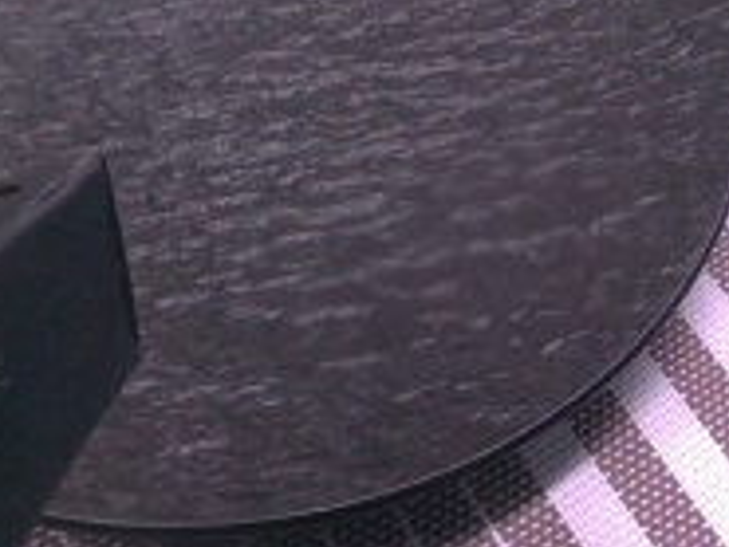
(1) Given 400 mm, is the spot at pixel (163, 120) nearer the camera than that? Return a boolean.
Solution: True
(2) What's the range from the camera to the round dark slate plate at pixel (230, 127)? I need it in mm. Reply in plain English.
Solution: 185 mm or so.
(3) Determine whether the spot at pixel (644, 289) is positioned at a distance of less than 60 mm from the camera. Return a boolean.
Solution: False
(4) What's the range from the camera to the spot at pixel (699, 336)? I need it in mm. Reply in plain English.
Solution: Depth: 169 mm.
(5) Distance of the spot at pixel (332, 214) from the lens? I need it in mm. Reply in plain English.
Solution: It's about 174 mm away.
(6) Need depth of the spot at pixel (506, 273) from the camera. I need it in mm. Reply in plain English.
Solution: 161 mm.
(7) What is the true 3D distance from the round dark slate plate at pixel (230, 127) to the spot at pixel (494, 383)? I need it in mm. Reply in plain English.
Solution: 81 mm or so.
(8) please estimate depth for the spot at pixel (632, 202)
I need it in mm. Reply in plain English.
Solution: About 162 mm.
